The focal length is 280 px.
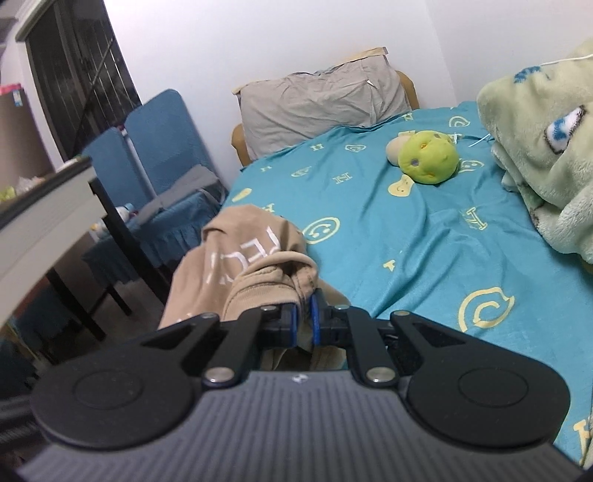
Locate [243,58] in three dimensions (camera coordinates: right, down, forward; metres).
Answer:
(-0.277, -0.816, 1.107)

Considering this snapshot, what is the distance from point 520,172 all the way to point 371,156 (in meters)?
0.451

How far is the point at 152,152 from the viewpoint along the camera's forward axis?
50.27 inches

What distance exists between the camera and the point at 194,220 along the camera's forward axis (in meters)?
1.064

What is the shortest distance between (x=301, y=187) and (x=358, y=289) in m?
0.430

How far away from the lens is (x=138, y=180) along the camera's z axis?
4.404 ft

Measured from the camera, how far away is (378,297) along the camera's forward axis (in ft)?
0.998

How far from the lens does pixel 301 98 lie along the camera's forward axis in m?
1.007

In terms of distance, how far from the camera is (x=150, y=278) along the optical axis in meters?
0.871

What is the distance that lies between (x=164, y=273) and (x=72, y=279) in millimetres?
726

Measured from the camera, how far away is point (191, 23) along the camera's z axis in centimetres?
100.2

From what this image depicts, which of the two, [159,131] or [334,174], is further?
[159,131]

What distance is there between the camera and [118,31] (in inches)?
38.21

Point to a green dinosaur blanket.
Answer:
[537,148]

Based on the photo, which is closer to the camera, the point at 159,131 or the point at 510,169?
the point at 510,169

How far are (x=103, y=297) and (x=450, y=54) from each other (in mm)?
2575

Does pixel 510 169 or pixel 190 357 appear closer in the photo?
pixel 190 357

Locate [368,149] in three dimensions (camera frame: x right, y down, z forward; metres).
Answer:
(0.200, -0.243, 0.788)
